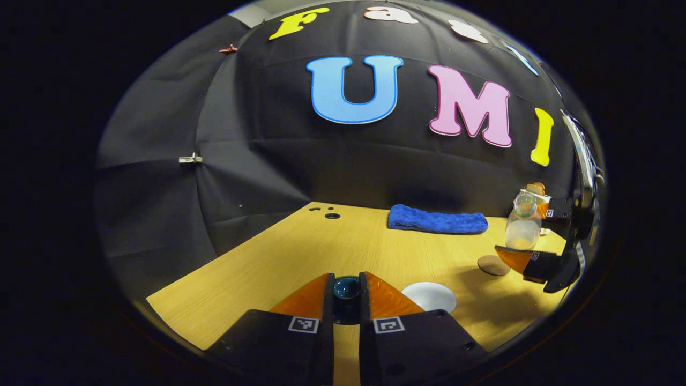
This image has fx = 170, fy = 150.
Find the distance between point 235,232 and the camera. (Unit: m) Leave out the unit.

0.647

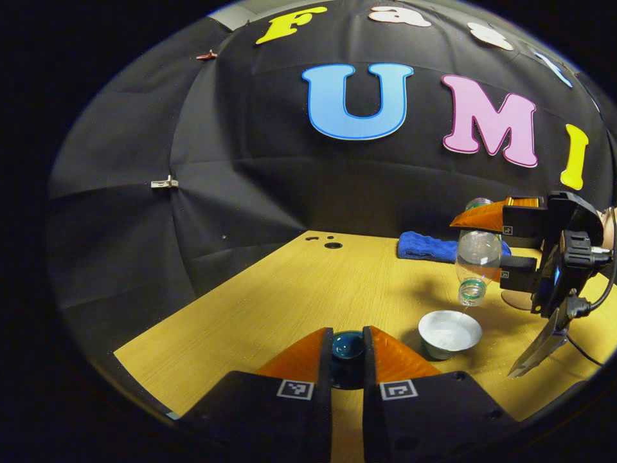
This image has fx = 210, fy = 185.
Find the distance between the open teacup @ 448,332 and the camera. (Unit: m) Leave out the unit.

0.178

